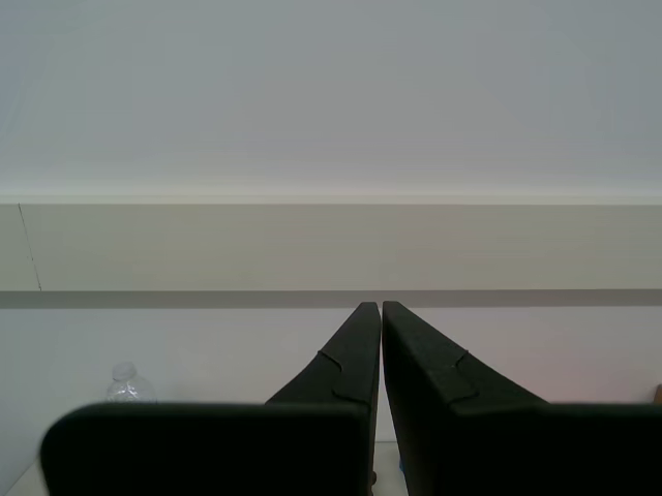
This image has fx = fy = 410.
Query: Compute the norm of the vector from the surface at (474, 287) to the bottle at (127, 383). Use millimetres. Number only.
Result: 468
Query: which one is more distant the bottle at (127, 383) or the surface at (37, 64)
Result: bottle at (127, 383)
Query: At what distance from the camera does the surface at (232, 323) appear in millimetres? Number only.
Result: 525
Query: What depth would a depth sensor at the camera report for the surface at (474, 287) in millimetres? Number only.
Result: 511
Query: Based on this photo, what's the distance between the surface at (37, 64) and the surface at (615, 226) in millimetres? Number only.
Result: 682
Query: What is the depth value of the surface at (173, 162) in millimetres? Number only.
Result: 465
